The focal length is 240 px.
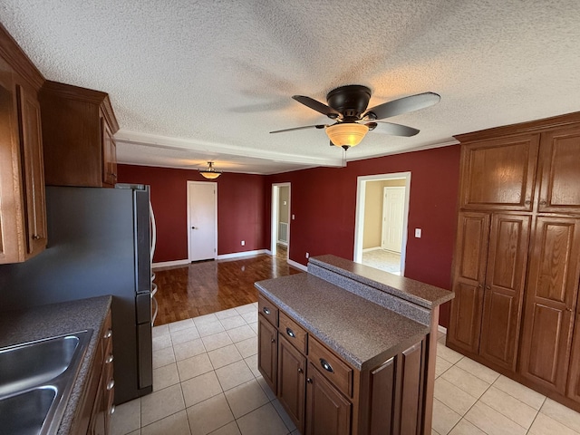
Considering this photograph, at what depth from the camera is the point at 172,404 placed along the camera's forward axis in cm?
188

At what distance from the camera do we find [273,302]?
1807 mm

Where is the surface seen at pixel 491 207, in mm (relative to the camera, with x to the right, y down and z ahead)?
(1913, -99, 2279)

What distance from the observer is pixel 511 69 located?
1239 millimetres

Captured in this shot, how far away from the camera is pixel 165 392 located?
6.54 ft

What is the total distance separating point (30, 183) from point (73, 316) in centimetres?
82

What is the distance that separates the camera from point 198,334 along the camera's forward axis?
2846mm

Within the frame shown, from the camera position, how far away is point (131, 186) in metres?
1.88

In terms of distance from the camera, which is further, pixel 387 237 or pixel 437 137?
pixel 387 237

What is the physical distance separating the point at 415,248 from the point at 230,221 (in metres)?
4.51

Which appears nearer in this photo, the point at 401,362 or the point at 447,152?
the point at 401,362

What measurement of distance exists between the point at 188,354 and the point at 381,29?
118 inches

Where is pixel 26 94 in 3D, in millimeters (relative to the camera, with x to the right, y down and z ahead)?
(-1400, -653, 1277)

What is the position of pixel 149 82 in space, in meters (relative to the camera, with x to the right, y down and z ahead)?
(-0.85, -0.83, 1.47)

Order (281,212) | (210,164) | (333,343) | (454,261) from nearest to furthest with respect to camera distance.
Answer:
(333,343)
(454,261)
(210,164)
(281,212)

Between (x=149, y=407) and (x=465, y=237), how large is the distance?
3.21 metres

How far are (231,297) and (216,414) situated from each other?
2.15 m

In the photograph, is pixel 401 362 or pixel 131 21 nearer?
pixel 131 21

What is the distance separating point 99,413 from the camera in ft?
4.14

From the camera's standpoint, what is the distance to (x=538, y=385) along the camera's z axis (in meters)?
2.06

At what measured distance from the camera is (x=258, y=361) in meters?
2.08

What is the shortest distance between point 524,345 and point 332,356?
6.82 feet

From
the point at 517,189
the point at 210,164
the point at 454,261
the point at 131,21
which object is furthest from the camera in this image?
the point at 210,164
